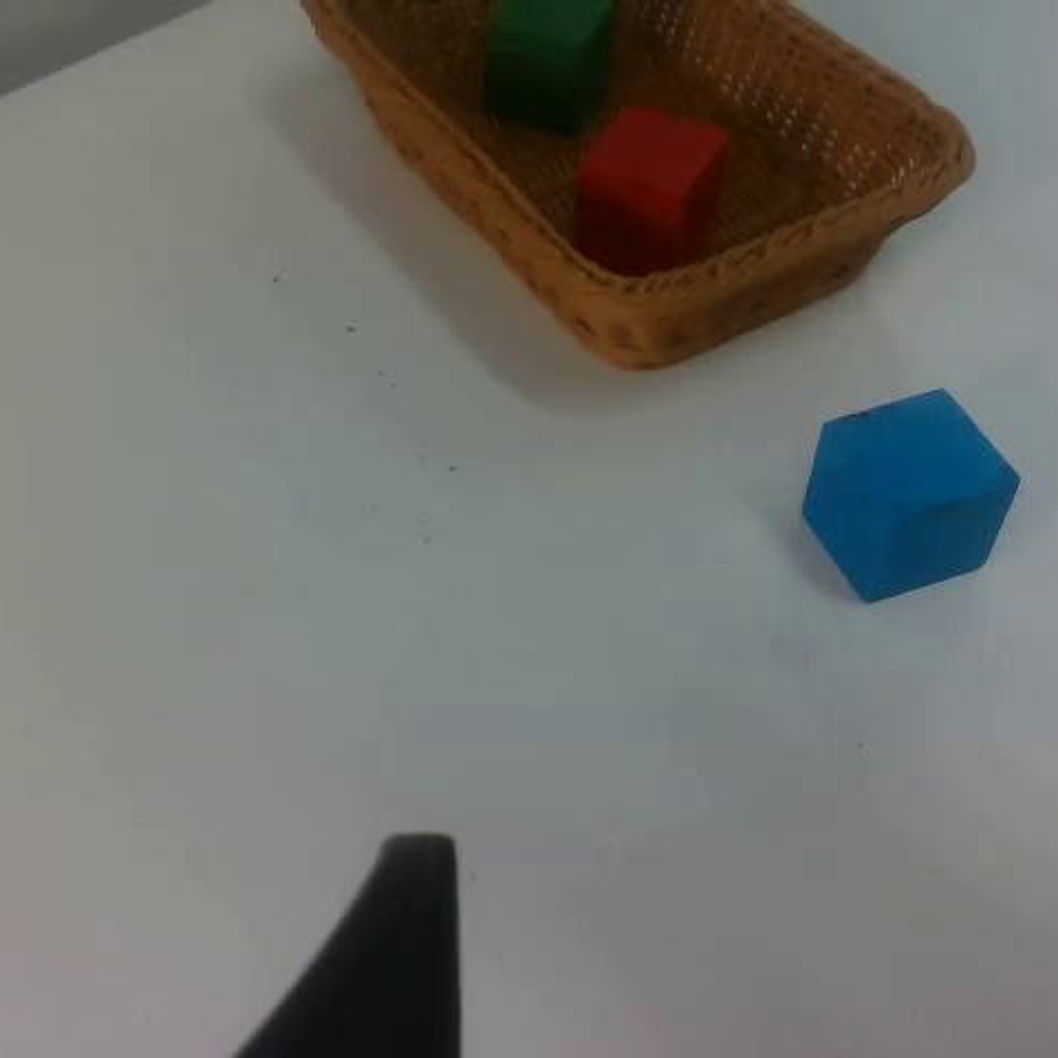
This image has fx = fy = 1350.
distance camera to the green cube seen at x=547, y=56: 63.2 cm
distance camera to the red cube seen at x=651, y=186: 55.6 cm
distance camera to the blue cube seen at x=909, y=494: 46.3 cm
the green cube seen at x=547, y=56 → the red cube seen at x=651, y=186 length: 11.8 cm
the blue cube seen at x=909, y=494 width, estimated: 7.6 cm
